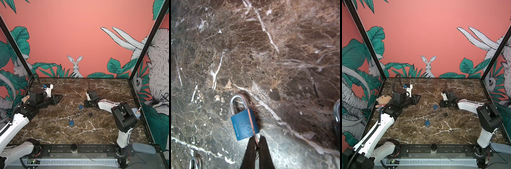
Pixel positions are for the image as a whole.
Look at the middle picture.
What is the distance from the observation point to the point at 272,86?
134 mm

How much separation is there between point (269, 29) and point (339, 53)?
94 mm

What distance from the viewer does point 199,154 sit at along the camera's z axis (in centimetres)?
18.7

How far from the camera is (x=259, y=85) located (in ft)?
0.469

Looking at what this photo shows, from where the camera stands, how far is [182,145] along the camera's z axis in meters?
0.215

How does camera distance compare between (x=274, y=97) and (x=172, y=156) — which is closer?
(x=274, y=97)

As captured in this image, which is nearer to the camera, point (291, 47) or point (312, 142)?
point (312, 142)

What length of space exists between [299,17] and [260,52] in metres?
0.064

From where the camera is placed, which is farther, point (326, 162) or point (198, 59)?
point (198, 59)

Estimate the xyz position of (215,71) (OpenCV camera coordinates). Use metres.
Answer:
(-0.077, -0.024, 0.187)

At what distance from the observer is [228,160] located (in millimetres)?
156

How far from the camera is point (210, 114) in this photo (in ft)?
0.602

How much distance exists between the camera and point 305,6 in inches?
4.90

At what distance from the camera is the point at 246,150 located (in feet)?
0.232

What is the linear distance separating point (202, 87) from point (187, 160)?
155 mm

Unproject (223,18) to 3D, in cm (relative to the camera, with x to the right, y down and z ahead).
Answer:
(-6.3, -12.0, 19.0)

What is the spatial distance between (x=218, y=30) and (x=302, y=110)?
20.1 cm
